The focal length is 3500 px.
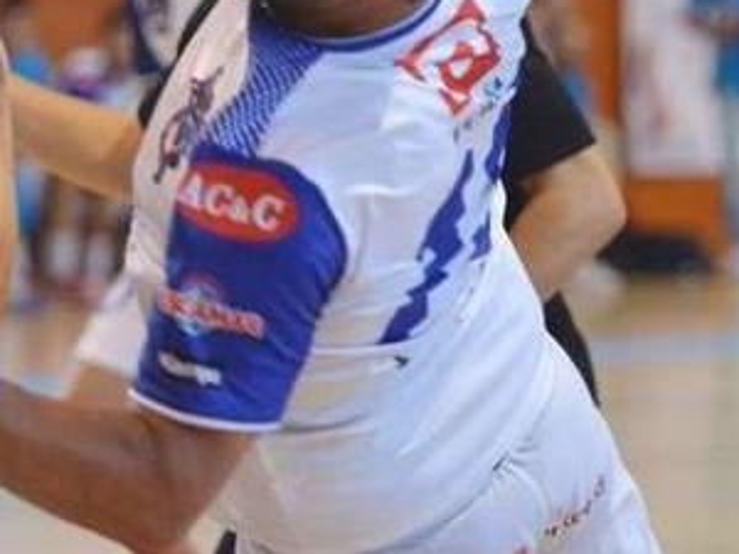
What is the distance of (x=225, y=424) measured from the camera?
3.74 metres

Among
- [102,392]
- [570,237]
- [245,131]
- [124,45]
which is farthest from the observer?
[124,45]

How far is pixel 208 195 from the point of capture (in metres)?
3.76

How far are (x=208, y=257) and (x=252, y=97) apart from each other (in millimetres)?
206

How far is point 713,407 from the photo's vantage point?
13.8 m

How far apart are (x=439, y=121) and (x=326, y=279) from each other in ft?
0.85

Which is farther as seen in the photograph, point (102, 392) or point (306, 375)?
point (102, 392)

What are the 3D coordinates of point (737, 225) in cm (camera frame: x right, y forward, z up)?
(229, 2175, 32)

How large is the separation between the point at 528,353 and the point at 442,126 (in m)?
0.43

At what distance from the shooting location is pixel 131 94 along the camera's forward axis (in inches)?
712

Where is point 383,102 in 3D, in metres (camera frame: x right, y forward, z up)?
(0.01, 3.87, 0.19)

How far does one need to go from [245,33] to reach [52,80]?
14729 mm

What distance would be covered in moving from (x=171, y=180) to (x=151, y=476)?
418 millimetres

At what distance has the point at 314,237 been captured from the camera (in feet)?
12.3

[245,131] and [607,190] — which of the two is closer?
[245,131]

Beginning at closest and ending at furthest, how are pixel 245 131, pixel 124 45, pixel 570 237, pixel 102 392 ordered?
pixel 245 131 < pixel 570 237 < pixel 102 392 < pixel 124 45

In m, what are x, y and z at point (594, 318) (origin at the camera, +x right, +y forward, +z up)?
(1.15, 17.94, -0.21)

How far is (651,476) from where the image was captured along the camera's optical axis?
1145 cm

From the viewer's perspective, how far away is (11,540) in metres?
9.79

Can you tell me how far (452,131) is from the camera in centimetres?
396

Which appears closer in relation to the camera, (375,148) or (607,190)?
(375,148)

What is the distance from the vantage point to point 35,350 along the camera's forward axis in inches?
603

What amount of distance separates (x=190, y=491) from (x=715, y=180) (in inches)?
751
